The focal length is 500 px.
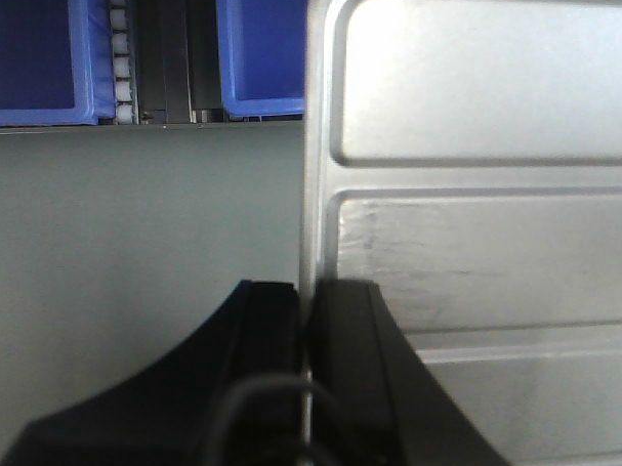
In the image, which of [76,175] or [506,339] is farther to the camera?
[76,175]

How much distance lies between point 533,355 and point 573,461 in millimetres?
38

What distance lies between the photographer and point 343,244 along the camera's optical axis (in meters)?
0.13

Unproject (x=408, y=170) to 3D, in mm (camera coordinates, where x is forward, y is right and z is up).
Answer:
(126, 24, 16)

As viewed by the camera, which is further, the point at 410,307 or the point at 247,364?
the point at 410,307

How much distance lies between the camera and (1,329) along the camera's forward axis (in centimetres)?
92.2

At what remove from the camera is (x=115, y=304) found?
3.057 ft

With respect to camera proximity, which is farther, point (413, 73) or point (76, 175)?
point (76, 175)

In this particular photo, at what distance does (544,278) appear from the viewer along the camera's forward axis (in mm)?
142

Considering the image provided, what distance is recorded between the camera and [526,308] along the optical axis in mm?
144

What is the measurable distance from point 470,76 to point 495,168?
2.5 cm

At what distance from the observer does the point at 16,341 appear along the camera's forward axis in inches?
36.47

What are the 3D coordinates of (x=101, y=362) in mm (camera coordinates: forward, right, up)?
(936, -382, -236)

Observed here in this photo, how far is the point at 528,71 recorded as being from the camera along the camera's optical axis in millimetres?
125

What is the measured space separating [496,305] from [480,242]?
2.0cm

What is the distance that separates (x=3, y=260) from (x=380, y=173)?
0.98 m

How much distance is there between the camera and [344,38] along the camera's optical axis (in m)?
0.11

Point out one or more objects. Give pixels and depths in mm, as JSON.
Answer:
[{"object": "white roller rail", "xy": [122, 47], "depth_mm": 812}, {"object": "grey floor", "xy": [136, 220], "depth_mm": 924}, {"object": "tray", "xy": [475, 242], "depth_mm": 136}]
